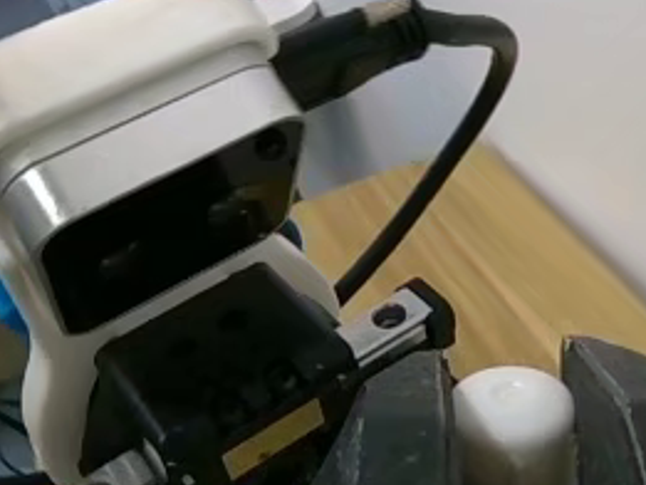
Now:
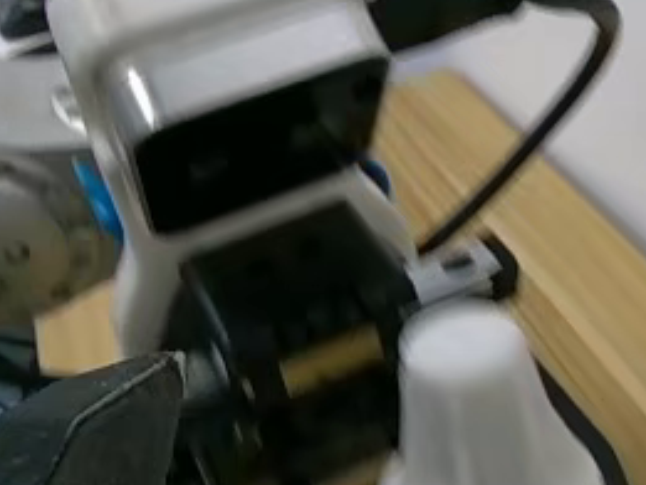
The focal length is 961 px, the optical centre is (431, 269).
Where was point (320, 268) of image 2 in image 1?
moved
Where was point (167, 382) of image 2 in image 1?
on the gripper
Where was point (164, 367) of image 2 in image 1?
on the gripper
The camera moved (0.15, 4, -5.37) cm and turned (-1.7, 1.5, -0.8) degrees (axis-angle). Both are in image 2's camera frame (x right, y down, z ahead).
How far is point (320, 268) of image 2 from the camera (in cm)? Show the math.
Same point in image 1: it moved, so can't triangulate
Depth ≈ 17.8 cm
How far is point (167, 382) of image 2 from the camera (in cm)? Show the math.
Same point in image 1: it moves with the camera, so can't triangulate
Depth ≈ 10.0 cm
